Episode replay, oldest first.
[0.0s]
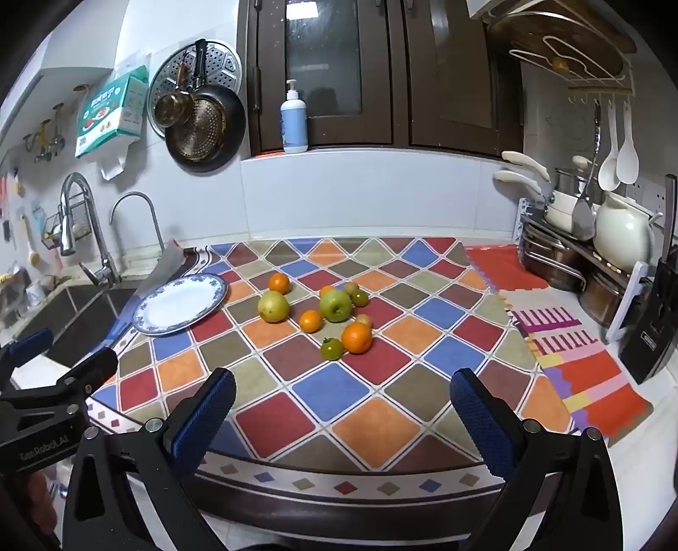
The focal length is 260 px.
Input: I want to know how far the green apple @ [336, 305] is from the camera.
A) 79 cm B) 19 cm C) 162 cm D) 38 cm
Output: D
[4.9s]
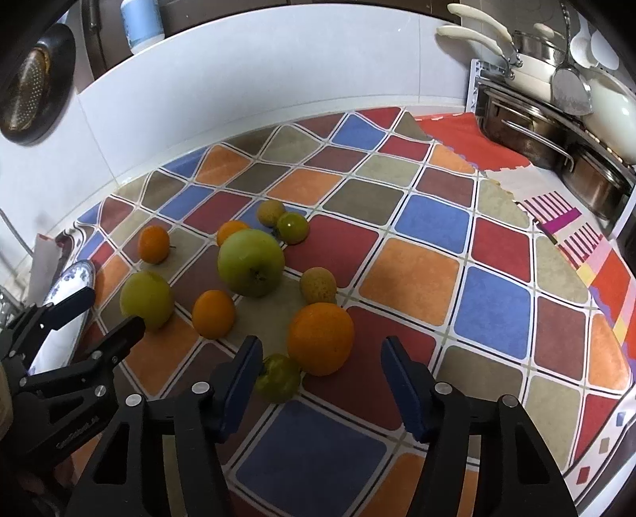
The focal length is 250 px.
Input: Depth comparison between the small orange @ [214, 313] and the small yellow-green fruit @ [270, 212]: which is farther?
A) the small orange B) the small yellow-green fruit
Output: B
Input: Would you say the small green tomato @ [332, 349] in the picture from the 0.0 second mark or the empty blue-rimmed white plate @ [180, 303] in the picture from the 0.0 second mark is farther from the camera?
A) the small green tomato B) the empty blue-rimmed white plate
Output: B
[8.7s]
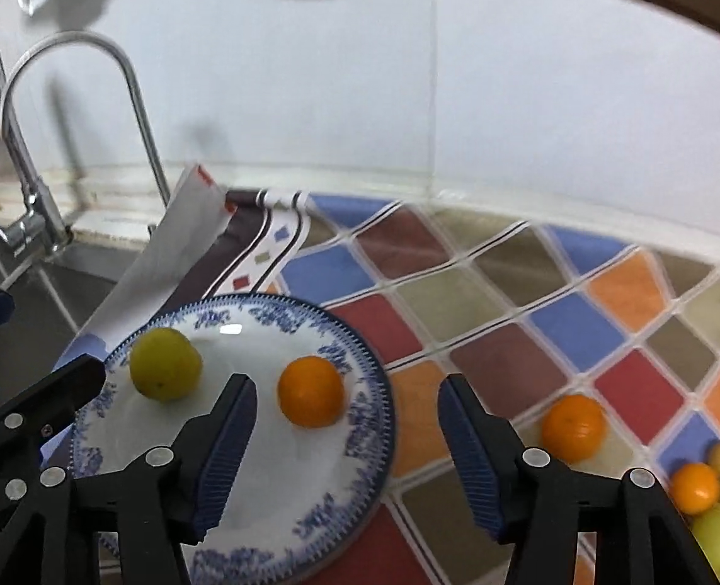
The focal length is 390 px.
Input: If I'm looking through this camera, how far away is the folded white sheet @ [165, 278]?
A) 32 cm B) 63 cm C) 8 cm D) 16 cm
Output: A
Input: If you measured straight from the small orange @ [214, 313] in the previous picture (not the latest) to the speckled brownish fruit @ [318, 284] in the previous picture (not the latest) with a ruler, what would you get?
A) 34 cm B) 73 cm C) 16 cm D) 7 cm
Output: D
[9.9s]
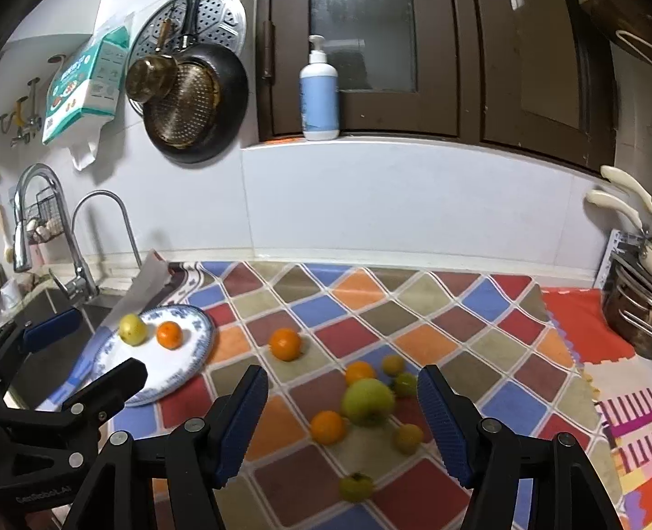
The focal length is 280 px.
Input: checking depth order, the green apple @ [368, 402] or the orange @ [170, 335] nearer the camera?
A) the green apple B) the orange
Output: A
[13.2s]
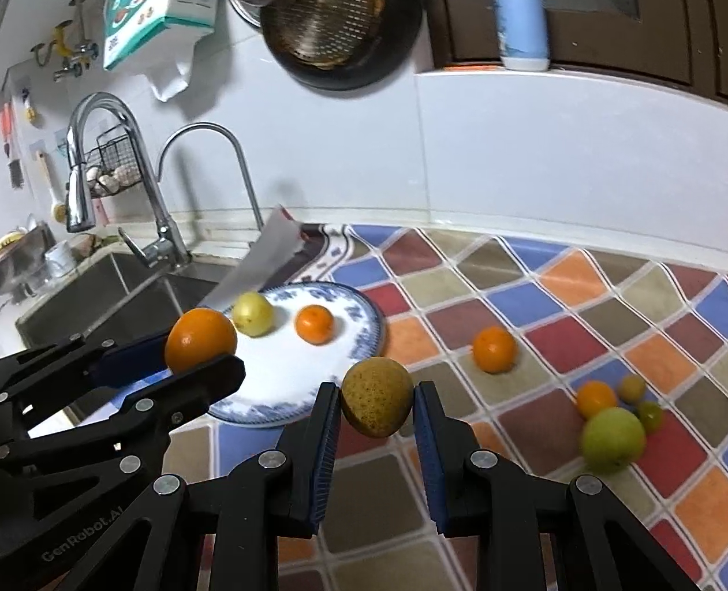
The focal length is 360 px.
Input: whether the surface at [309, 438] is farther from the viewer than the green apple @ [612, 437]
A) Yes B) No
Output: B
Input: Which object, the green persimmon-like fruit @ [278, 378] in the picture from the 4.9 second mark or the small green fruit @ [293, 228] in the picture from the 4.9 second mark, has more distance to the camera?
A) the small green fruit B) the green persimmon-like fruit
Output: A
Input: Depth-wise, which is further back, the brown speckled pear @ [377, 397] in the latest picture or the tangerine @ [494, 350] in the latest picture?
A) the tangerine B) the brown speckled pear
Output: A
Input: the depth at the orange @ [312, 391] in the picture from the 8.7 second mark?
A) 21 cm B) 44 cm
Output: A
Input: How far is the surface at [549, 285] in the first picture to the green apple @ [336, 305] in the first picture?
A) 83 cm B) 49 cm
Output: B
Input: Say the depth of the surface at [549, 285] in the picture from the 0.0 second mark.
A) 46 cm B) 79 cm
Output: A
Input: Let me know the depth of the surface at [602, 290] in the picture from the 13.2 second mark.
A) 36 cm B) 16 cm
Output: A
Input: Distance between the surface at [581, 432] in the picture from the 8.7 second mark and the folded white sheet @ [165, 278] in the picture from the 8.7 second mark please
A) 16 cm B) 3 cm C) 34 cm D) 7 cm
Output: C
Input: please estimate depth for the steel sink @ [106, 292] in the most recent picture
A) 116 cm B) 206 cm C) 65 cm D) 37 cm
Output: C
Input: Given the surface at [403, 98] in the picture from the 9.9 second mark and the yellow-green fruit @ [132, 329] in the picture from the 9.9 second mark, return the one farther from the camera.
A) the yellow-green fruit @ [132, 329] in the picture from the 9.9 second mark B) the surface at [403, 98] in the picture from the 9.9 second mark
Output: B
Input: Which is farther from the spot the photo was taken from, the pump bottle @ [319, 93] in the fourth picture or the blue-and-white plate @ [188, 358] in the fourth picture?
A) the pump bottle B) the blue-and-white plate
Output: A
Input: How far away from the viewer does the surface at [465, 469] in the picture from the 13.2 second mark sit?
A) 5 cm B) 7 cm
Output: B
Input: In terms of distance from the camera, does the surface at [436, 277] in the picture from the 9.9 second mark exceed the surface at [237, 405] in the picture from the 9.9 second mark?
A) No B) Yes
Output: B
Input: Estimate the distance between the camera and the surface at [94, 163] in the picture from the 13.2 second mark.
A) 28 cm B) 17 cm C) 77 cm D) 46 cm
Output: C
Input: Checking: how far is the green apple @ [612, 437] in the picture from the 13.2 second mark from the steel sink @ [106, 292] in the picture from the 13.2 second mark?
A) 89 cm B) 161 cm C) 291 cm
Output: A
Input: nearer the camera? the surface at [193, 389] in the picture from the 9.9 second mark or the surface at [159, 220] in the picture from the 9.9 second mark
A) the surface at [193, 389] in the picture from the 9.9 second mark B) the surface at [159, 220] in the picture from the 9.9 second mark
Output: A
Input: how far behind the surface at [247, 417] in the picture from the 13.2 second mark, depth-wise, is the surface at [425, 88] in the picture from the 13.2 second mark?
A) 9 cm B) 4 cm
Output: A
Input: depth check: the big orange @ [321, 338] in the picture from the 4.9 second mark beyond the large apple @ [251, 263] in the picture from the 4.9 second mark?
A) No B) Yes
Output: A
